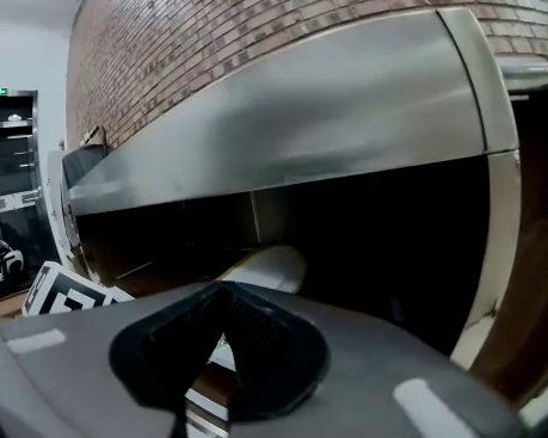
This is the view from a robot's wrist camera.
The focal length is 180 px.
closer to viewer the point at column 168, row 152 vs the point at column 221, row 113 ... The point at column 221, row 113
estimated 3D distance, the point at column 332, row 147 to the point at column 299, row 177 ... 2.4 cm
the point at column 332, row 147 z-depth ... 9.0 cm
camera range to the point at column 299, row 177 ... 10.1 cm
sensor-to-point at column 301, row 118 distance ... 9.0 cm
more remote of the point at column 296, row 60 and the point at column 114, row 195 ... The point at column 114, row 195
